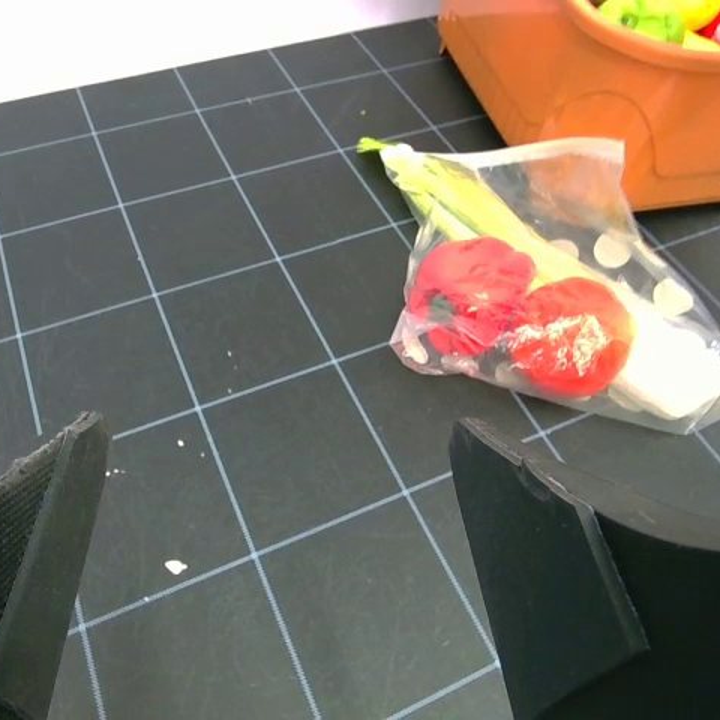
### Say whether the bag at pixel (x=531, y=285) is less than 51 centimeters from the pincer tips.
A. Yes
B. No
A

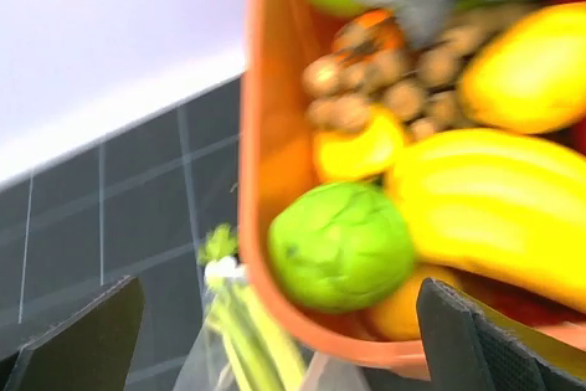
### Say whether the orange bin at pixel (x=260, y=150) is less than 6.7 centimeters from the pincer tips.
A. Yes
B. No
B

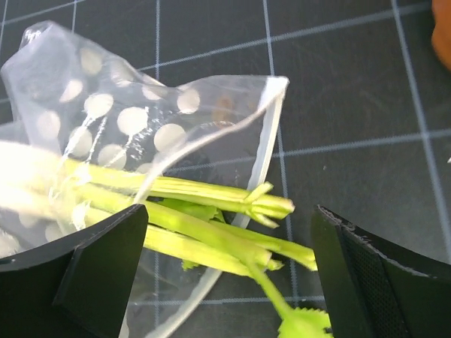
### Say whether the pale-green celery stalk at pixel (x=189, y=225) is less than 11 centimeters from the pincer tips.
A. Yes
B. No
A

